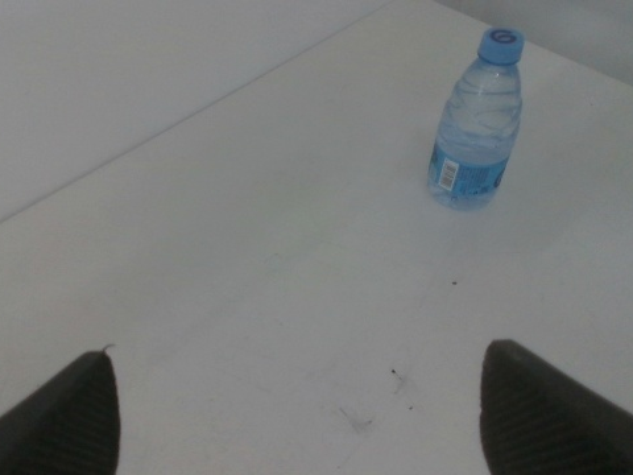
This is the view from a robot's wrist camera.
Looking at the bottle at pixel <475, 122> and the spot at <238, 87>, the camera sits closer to the bottle at pixel <475, 122>.
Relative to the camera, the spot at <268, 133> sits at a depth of 25.9 inches.
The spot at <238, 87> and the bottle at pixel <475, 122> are 12.3 inches apart.
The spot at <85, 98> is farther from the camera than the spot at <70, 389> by 18.2 inches.
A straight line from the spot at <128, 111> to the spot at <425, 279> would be 13.4 inches long.
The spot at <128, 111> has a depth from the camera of 23.8 inches.
